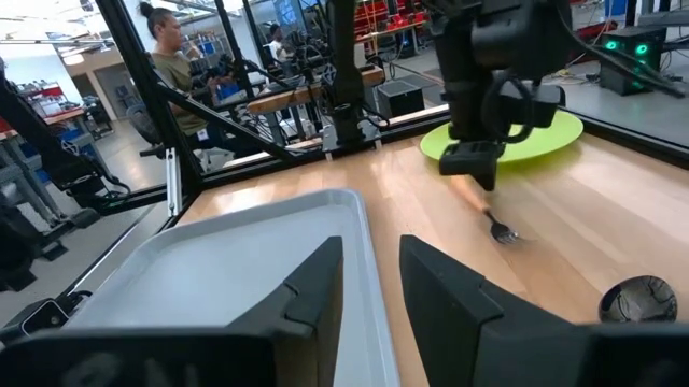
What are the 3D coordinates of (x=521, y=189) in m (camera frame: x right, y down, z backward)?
(0.225, -0.005, -0.442)

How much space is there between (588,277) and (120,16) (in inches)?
32.05

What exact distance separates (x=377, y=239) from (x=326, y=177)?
25.1 centimetres

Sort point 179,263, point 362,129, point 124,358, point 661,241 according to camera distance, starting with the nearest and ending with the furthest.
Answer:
point 124,358 < point 661,241 < point 179,263 < point 362,129

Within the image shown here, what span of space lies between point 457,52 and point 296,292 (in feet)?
1.200

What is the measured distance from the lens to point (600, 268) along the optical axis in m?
0.298

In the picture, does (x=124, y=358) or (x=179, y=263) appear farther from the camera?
(x=179, y=263)

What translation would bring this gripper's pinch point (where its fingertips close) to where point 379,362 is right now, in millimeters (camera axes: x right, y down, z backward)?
(16, 107, -149)

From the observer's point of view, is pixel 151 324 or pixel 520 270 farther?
pixel 151 324

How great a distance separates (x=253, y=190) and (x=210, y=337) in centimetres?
68.4

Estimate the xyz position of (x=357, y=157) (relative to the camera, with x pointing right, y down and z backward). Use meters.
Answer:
(0.029, -0.073, -0.710)

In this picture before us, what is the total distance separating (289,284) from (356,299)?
28.1 cm

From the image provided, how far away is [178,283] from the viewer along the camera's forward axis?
45.5cm

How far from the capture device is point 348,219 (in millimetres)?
486

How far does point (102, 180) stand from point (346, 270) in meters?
0.747

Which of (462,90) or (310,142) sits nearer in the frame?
(462,90)

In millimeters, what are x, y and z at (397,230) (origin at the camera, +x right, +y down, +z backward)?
(66, 45, -431)

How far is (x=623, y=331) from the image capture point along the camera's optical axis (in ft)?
0.115

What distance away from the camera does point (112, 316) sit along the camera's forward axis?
421mm

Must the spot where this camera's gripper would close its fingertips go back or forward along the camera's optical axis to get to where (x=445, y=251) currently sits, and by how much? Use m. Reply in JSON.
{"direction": "forward", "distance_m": 0.264}

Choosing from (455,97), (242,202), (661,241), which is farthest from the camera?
(242,202)

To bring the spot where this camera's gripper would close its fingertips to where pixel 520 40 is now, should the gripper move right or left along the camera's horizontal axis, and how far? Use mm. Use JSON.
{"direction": "right", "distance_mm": 140}

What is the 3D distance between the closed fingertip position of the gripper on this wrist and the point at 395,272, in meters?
0.265

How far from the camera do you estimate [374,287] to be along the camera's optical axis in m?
0.317

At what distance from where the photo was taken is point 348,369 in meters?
0.270

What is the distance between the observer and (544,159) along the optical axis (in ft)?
1.627

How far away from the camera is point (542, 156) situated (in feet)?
1.665
